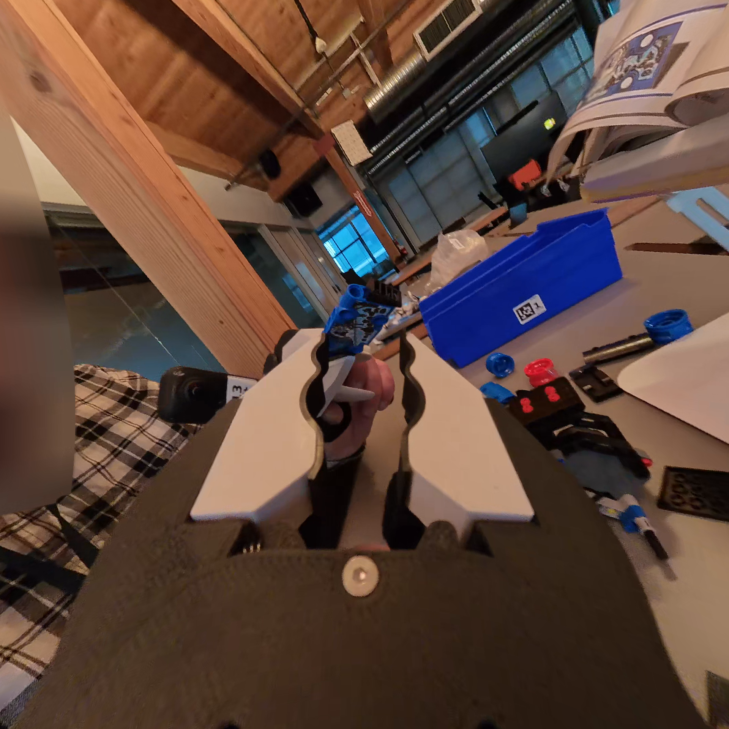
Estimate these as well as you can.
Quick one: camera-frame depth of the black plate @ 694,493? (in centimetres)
18 centimetres

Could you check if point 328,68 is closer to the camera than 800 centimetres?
Yes

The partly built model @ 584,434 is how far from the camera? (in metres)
0.18 metres

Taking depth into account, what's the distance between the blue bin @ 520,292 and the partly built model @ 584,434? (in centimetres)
33 centimetres

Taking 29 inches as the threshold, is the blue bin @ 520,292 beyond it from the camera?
No

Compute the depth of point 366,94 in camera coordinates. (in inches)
157 inches

